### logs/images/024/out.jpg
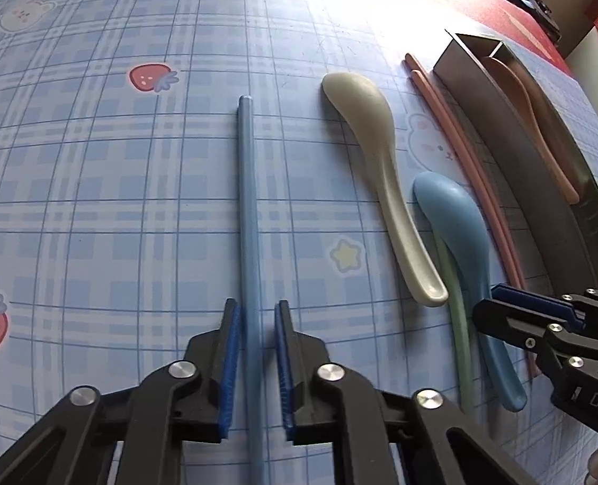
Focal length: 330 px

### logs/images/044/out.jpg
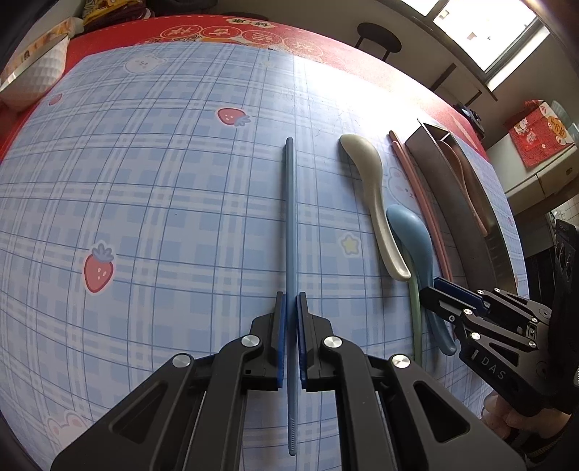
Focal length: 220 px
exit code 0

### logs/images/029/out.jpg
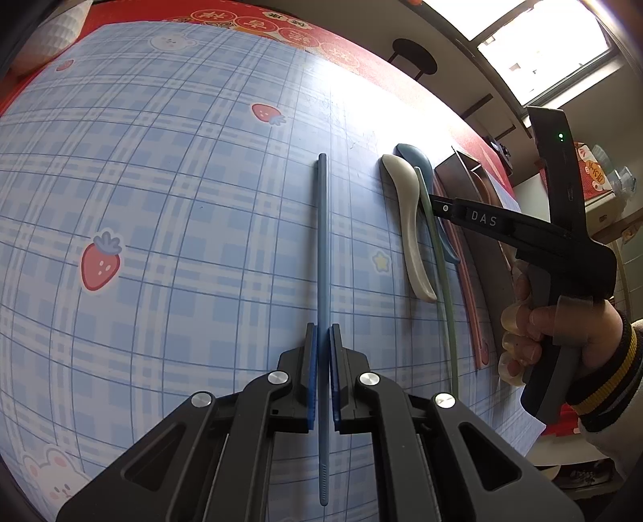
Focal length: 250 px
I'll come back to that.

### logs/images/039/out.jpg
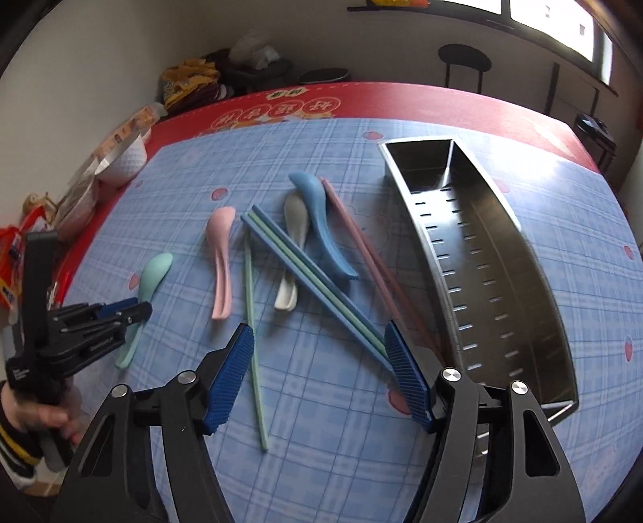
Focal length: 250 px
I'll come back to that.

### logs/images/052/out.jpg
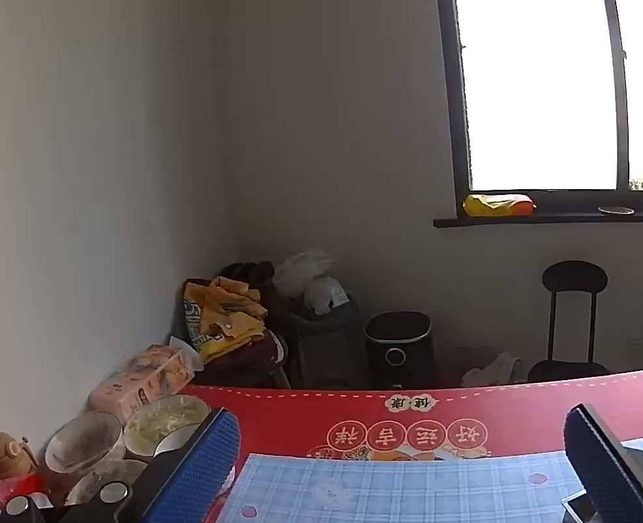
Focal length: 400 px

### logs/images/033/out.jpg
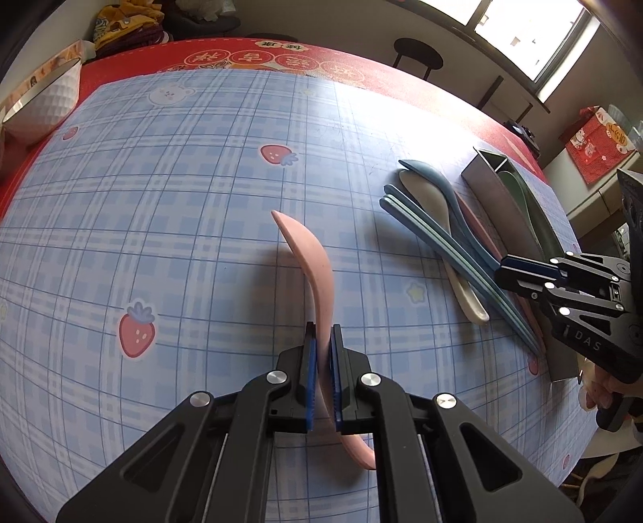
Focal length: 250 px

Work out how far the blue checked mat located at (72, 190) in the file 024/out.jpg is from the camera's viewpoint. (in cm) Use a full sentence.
The camera is separated from the blue checked mat located at (72, 190) in the file 024/out.jpg by 12.5 cm.

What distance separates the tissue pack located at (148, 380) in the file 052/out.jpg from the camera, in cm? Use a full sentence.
The z-distance from the camera to the tissue pack located at (148, 380) in the file 052/out.jpg is 82.7 cm.

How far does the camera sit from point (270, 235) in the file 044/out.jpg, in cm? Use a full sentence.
From where the picture was taken, point (270, 235) in the file 044/out.jpg is about 14.2 cm away.

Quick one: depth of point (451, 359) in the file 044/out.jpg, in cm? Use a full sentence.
In camera coordinates, point (451, 359) in the file 044/out.jpg has a depth of 15.4 cm.

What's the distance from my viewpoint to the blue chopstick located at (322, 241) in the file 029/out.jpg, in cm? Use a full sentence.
The camera depth at the blue chopstick located at (322, 241) in the file 029/out.jpg is 14.8 cm.

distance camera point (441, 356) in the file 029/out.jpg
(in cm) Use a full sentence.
From where the picture was taken, point (441, 356) in the file 029/out.jpg is about 17.3 cm away.

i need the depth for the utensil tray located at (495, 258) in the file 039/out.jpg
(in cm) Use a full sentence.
The z-distance from the camera to the utensil tray located at (495, 258) in the file 039/out.jpg is 18.2 cm.

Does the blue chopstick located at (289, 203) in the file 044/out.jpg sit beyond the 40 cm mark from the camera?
no

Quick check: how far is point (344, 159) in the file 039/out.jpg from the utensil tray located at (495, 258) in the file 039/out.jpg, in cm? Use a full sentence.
The distance of point (344, 159) in the file 039/out.jpg from the utensil tray located at (495, 258) in the file 039/out.jpg is about 20.7 cm.

